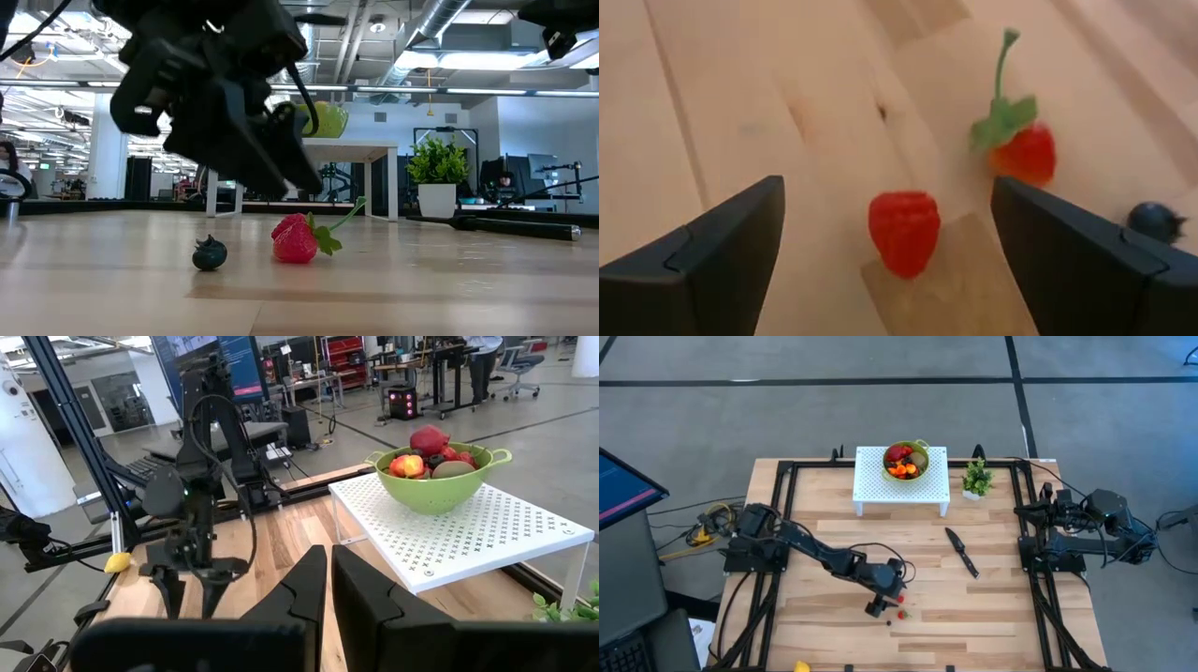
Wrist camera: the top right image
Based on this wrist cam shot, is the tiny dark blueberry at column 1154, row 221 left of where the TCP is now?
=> No.
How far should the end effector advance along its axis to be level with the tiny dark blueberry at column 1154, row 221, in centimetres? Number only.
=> 1.0
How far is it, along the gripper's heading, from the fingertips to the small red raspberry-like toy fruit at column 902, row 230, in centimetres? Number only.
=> 0.5
